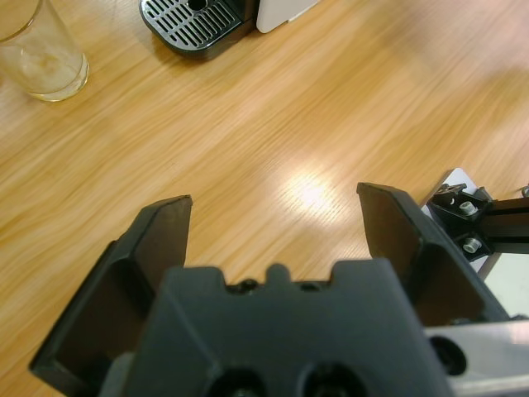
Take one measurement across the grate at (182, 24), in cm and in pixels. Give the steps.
Actual size ≈ 8.1 cm
Edge pixels: (151, 24), (236, 24)
Apparent size = 236 - 151 = 85 px
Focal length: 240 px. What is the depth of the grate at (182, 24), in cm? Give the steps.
Depth = focal length · actual size / apparent size = 240 · 8.1 / 85 = 22.9 cm
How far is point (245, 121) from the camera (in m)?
0.264
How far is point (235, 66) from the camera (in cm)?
26.7
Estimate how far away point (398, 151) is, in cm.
30.0
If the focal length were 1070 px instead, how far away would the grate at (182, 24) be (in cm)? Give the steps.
Depth = focal length · actual size / apparent size = 1070 · 8.1 / 85 = 102.0 cm
